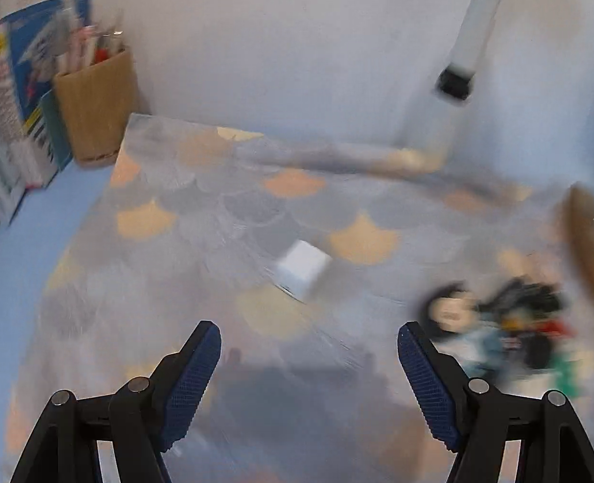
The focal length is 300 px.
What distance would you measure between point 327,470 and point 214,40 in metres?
0.400

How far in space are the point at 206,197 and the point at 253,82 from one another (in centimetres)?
15.8

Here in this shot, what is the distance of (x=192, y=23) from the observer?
251 millimetres

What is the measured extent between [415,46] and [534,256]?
293 millimetres

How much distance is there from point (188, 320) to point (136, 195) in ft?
0.469

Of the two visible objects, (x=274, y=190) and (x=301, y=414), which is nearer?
(x=301, y=414)

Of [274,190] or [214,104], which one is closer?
[274,190]

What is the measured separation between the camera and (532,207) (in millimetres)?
334

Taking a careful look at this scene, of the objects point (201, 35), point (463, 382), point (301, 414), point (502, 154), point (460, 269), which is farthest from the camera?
point (502, 154)

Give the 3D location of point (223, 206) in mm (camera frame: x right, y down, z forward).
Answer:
(-65, -31, 254)

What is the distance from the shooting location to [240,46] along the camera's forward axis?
27.6cm

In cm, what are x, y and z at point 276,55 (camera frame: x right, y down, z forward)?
(-2.5, -21.1, 28.6)

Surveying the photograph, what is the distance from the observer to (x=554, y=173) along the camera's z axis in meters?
0.365

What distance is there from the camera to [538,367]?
0.550ft

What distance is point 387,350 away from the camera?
18.7cm

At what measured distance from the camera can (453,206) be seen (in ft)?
0.922

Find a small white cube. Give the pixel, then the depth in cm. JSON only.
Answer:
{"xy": [303, 269], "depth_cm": 19.3}

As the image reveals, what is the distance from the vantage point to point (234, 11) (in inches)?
9.63
